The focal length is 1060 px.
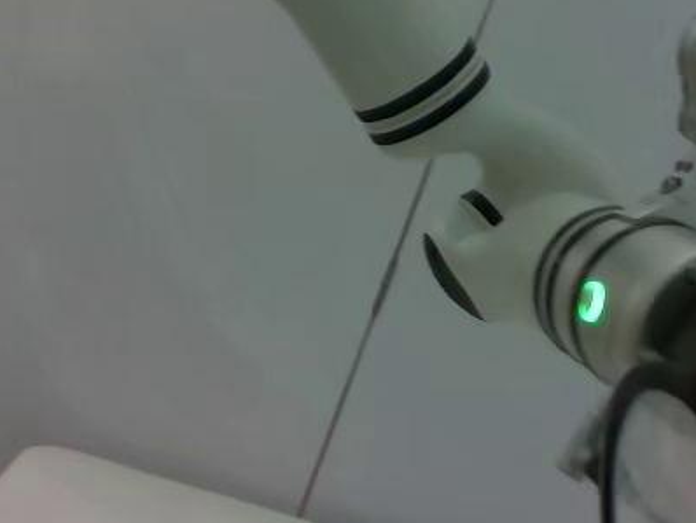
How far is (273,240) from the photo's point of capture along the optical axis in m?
0.733

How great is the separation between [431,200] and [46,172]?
25.6cm

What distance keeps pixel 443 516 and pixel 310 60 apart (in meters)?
0.337

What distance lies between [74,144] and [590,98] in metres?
0.351

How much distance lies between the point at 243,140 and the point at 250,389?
17.2 centimetres

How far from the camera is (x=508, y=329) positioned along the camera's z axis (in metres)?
0.750

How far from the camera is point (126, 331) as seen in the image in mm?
740

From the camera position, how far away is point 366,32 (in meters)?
0.431

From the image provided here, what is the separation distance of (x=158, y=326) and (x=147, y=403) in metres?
0.054

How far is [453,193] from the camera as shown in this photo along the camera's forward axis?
731 millimetres

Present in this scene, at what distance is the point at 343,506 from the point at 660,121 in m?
0.352

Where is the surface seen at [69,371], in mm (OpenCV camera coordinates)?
(-187, 74, 743)

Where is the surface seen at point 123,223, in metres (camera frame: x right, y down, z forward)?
(-0.150, -0.026, 0.729)

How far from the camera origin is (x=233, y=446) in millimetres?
753

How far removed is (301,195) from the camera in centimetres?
72.8

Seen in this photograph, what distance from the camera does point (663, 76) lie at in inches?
28.58

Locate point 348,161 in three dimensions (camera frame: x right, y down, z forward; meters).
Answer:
(0.000, -0.068, 0.725)

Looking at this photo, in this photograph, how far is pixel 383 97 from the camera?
0.447 m
